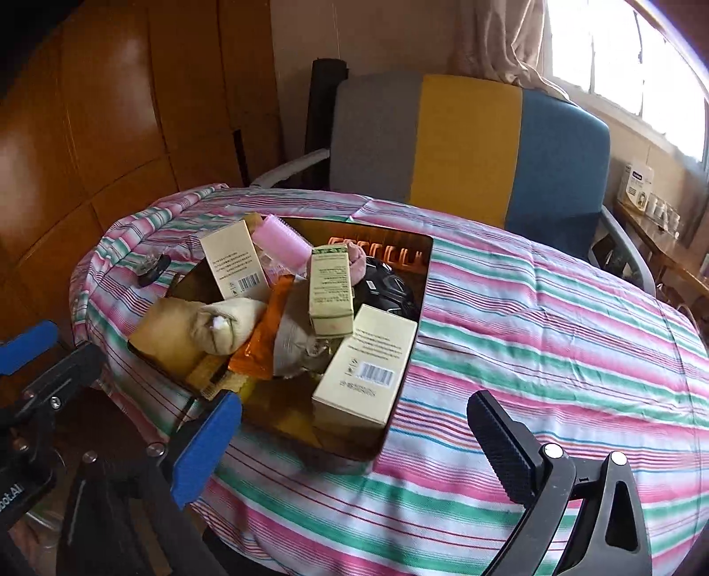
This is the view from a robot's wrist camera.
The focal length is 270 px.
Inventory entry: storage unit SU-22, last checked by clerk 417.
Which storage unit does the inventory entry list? The entry lists storage unit SU-22.
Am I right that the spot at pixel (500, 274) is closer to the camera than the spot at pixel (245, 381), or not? no
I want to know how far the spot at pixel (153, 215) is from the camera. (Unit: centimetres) The distance from the camera to the spot at pixel (153, 215) comes out to 54.0 centimetres.
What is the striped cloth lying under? The striped cloth is under a metallic tray full of assorted items.
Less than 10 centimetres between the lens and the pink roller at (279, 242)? no
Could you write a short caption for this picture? A robot gripper reaches toward a tray of mixed household items on a striped tablecloth.
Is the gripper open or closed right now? The gripper is open, with its jaws spread wide apart.
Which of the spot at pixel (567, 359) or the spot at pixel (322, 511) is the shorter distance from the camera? In the depth comparison of the spot at pixel (567, 359) and the spot at pixel (322, 511), the closer one is the spot at pixel (322, 511).
